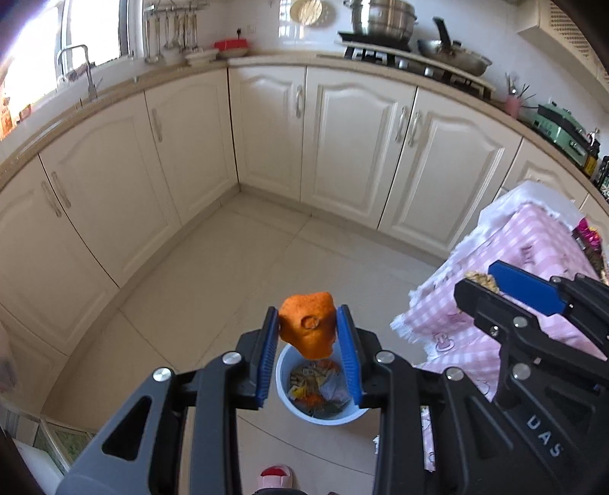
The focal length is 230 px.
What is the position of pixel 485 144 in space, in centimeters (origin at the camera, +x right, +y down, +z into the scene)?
(60.0, -37.1, 55.0)

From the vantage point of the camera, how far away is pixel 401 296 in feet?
3.03

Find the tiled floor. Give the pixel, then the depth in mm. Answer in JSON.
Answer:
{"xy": [213, 266], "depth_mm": 976}

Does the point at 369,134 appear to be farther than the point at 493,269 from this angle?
Yes

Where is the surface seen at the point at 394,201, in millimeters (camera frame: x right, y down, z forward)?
(366, -220, 906)

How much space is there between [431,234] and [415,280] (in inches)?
8.53

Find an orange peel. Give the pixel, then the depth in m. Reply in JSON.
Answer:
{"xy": [307, 324], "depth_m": 0.115}

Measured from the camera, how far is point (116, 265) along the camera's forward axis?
71.9 centimetres

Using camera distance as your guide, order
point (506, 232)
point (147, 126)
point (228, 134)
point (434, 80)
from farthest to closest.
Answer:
point (228, 134)
point (147, 126)
point (434, 80)
point (506, 232)

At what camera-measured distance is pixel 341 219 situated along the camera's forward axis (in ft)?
3.70

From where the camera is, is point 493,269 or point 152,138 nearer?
point 493,269

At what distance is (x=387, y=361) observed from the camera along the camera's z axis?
0.07 meters

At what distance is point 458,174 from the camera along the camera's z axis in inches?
26.86

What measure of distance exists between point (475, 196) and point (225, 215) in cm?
117.6

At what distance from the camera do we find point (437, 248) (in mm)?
939

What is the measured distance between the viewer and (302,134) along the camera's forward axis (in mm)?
894

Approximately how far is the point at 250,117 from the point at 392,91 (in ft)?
2.11

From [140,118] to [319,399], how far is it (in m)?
1.08

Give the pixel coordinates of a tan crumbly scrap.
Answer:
[480, 278]

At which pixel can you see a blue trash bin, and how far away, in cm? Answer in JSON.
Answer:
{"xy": [318, 412], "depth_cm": 55.6}

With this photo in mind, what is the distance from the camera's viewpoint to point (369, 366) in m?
0.08

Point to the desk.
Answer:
(533, 243)
